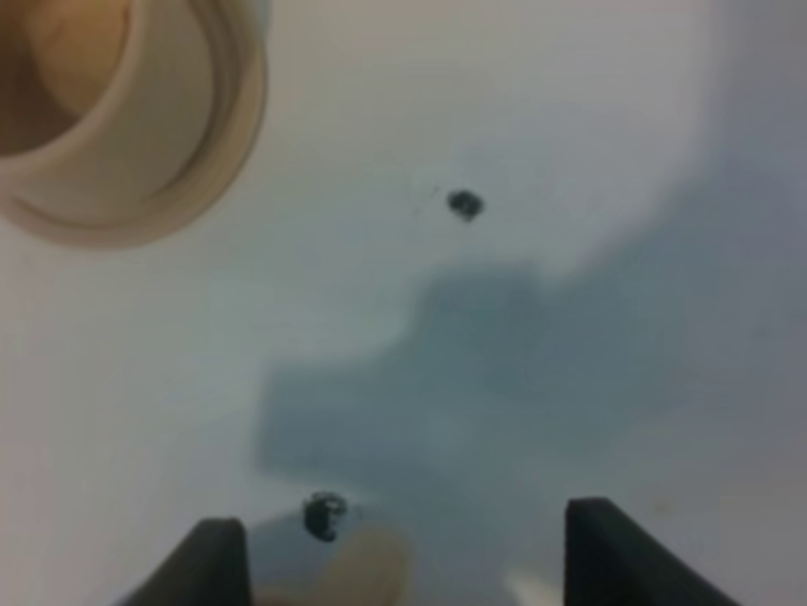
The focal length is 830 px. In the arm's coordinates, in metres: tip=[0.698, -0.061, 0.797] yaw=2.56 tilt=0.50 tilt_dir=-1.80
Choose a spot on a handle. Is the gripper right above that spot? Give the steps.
Handle: pixel (356, 585)
Where the gripper would land: (430, 504)
Error right in the picture ≈ -0.015 m
Error up in the picture ≈ -0.017 m
Picture right, in the arm's axes = (cos(yaw), sin(yaw)) = (cos(2.56), sin(2.56)) = (-0.836, 0.549)
Picture up, in the arm's axes = (-sin(yaw), cos(yaw)) = (-0.549, -0.836)
Move = error right * picture right + error up * picture up = -0.015 * (-0.836, 0.549) + (-0.017) * (-0.549, -0.836) = (0.022, 0.006) m
Target = tip + move = (0.698, -0.061) + (0.022, 0.006) = (0.720, -0.055) m
Length of the move = sqrt(0.022^2 + 0.006^2) = 0.023 m
Lined up (within 0.02 m)? 0.023 >= 0.02, so no
